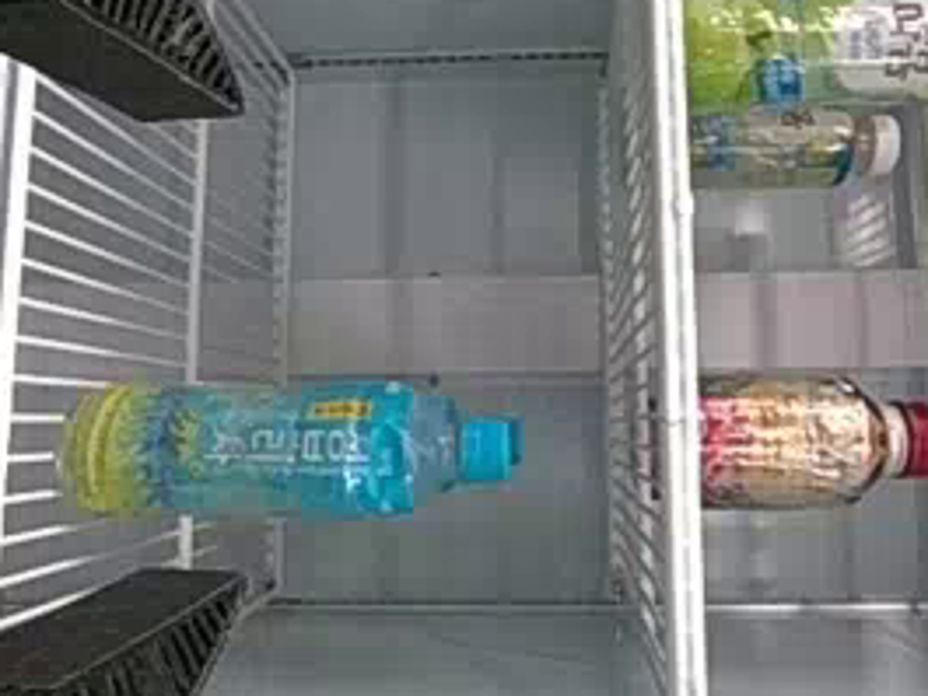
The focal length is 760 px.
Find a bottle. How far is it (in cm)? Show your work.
Position in the image: (807, 442)
Endpoints: (822, 379), (822, 505)
Span in the image = 505 − 379 = 126 px
Actual span ≈ 5.9 cm
Distance from the camera = focal length × actual span ÷ span in the image = 760 × 5.9 ÷ 126 = 35.6 cm
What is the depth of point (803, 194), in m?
0.671
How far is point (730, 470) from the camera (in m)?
0.356
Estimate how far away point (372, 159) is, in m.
0.693
